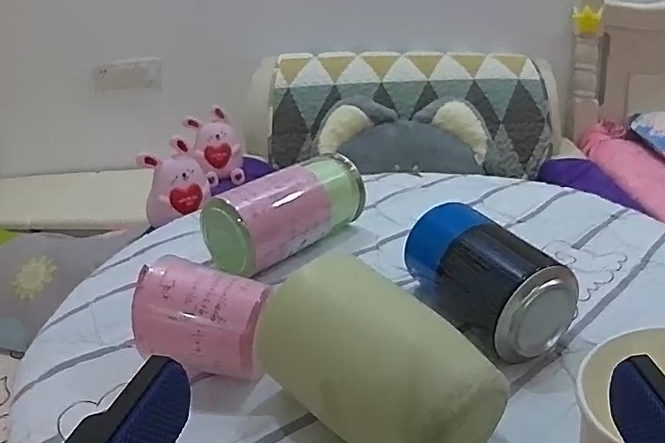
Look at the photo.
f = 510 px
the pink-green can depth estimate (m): 0.373
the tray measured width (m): not in the image
